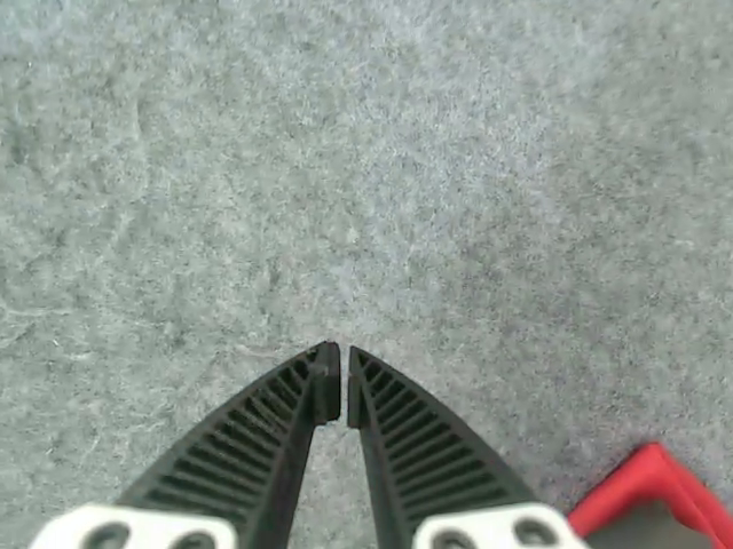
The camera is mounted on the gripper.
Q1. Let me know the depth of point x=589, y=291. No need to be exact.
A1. 25 centimetres

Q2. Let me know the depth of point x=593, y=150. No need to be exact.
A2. 24 centimetres

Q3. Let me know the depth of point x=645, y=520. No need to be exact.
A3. 25 centimetres

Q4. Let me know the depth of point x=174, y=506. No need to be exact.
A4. 8 centimetres

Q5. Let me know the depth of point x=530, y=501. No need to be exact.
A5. 8 centimetres

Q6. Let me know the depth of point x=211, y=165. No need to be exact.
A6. 21 centimetres

